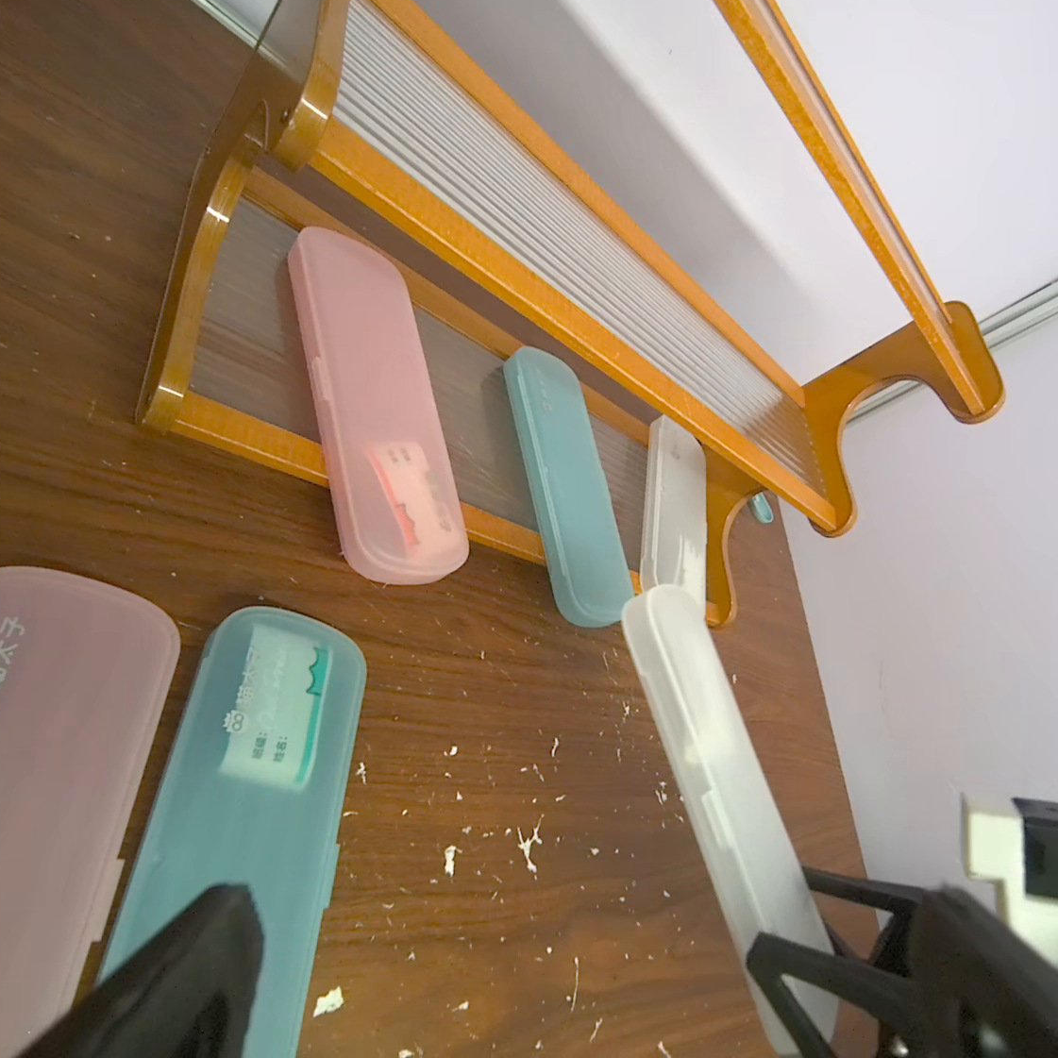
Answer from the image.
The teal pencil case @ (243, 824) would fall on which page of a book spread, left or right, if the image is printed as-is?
left

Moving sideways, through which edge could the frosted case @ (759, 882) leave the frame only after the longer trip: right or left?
left

